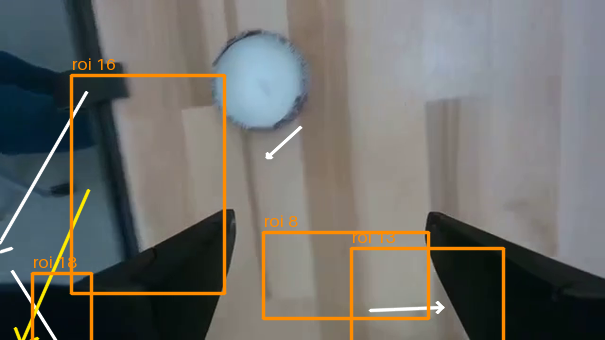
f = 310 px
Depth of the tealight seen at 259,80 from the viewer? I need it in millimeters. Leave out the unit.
180
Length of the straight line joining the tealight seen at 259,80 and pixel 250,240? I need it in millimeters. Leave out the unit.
109
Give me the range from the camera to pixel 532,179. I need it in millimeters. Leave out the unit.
192
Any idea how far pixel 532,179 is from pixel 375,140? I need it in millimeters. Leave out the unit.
101
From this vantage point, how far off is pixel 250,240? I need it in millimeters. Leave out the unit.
217
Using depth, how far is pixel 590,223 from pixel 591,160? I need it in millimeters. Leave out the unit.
40
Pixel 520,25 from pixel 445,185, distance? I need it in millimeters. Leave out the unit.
107
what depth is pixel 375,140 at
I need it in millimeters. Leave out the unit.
199
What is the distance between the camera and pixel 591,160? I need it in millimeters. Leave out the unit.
187
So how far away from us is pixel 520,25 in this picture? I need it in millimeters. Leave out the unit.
185
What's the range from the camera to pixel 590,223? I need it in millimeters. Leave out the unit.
192
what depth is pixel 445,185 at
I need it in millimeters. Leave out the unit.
198
